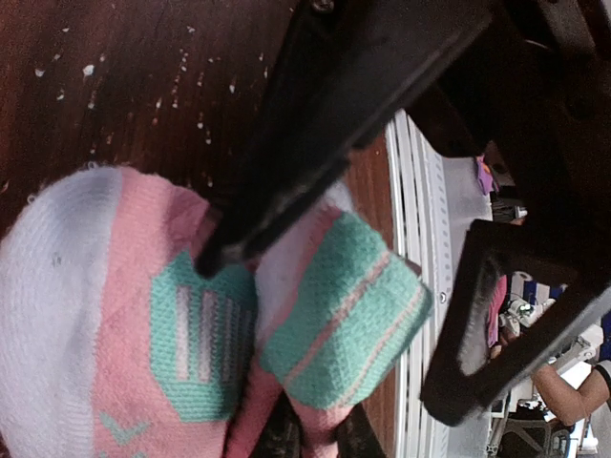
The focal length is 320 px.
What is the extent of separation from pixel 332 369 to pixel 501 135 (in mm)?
77

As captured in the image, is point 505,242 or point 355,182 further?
point 355,182

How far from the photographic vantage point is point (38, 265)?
0.050 meters

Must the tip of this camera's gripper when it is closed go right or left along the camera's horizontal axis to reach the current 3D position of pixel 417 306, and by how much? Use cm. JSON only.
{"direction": "right", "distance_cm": 2.4}

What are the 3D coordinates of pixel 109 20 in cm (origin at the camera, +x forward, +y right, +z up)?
(7.1, -6.4, 6.8)

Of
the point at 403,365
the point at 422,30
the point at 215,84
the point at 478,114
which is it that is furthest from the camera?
the point at 403,365

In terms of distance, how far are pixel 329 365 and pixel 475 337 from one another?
2.17 inches

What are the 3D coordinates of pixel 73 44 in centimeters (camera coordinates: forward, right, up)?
(6.3, -6.8, 5.6)

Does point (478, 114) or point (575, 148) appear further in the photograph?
point (478, 114)

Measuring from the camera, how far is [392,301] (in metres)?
0.071

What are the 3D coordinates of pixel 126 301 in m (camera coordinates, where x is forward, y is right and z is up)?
(0.066, -0.044, -0.015)

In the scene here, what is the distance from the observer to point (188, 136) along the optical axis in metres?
0.095

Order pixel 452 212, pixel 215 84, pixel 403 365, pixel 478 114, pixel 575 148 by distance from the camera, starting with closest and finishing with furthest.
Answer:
pixel 575 148 < pixel 478 114 < pixel 215 84 < pixel 403 365 < pixel 452 212

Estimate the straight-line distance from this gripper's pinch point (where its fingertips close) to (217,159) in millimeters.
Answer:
87

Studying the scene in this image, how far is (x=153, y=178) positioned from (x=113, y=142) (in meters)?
0.016

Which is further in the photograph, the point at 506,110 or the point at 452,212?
the point at 452,212

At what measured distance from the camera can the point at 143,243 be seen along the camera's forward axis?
74mm

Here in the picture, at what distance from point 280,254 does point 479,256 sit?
7.4 cm

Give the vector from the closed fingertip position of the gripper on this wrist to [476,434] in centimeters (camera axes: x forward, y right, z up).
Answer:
(33.2, 27.3, -27.6)

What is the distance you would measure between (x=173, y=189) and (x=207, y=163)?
0.78 inches

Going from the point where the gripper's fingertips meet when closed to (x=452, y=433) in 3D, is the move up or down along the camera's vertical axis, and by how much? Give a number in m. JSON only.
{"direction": "down", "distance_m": 0.168}

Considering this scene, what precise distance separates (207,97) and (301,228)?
0.065 meters

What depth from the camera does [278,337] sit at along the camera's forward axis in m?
0.077

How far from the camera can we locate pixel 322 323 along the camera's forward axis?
6.9cm

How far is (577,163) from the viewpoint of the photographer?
0.205 feet

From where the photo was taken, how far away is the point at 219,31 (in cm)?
10.6

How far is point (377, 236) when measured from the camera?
69mm
